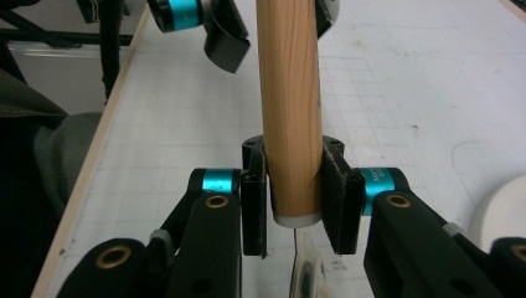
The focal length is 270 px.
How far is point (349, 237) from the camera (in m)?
0.083
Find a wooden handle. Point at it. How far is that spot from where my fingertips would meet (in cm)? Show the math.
Where the fingertips would meet: at (284, 164), depth ≈ 11.2 cm
Wooden handle: at (287, 34), depth ≈ 7.9 cm
Ahead = object depth − fingertip depth = 7.9 − 11.2 = -3.3 cm
Right of the fingertips ≈ -0.2 cm
Down from the fingertips ≈ -4.0 cm
Straight-line distance = √(ahead² + right² + down²) = √((-3.3)² + (-0.2)² + (-4.0)²) = 5.2 cm
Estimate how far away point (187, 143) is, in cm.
20.8
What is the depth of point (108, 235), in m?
0.162
